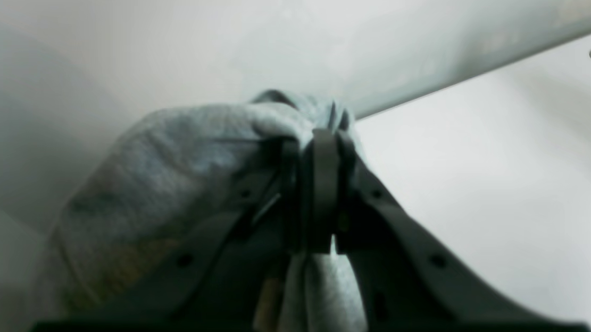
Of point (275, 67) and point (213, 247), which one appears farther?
point (275, 67)

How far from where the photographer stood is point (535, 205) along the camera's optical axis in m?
0.387

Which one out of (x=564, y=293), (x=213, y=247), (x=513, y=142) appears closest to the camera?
(x=213, y=247)

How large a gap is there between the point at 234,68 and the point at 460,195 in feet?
1.426

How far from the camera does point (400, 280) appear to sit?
0.213 feet

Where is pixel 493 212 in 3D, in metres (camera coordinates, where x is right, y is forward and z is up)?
(0.288, 0.400, -0.068)

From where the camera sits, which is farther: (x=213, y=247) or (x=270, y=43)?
(x=270, y=43)

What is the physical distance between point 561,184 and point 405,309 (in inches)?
19.41

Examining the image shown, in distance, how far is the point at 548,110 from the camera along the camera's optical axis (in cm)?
47.0

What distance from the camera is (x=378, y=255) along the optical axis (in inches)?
3.04

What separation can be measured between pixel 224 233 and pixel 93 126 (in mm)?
611

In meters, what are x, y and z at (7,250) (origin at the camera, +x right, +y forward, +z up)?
(-0.614, 0.650, -0.182)

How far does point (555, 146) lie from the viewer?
1.411 ft

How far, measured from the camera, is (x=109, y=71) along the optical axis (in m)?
0.498

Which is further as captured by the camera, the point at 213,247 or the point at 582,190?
the point at 582,190

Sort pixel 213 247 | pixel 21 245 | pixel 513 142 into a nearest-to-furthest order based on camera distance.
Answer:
pixel 213 247 → pixel 513 142 → pixel 21 245

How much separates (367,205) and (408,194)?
0.410 m

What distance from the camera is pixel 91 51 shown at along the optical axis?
0.473m

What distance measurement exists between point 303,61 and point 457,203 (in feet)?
1.179

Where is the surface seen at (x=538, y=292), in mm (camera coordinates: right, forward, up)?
(293, 325, -154)

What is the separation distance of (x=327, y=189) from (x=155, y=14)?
18.99 inches

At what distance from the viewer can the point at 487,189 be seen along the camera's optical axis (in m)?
0.423

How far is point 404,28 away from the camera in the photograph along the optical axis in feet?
1.723
